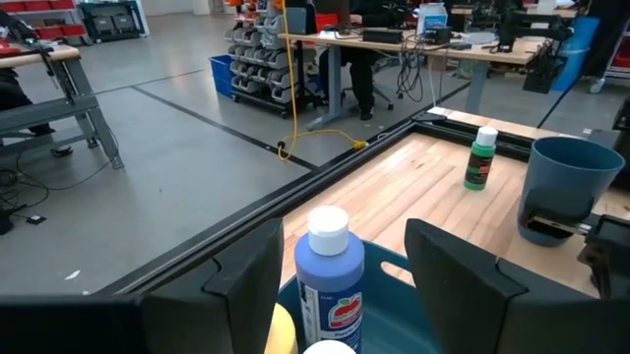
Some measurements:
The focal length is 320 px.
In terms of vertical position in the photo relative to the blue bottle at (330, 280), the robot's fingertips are further up.
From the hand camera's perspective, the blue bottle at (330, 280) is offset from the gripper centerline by 0.076 m down.
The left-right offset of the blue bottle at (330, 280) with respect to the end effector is 0.002 m to the left.
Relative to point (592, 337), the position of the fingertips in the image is higher.
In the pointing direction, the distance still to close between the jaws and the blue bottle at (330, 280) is 0.074 m.
